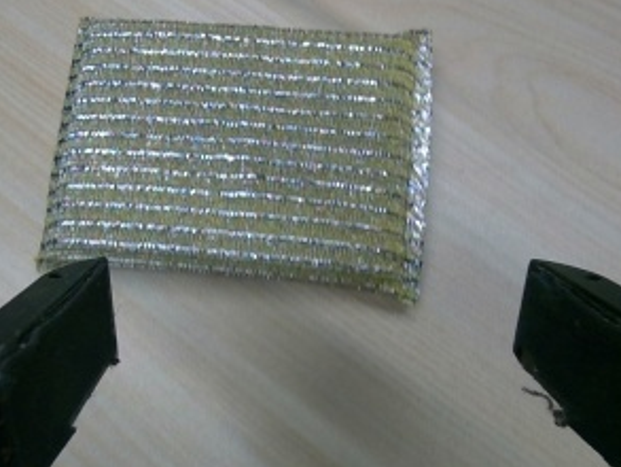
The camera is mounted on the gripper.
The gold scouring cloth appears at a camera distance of 16 cm.
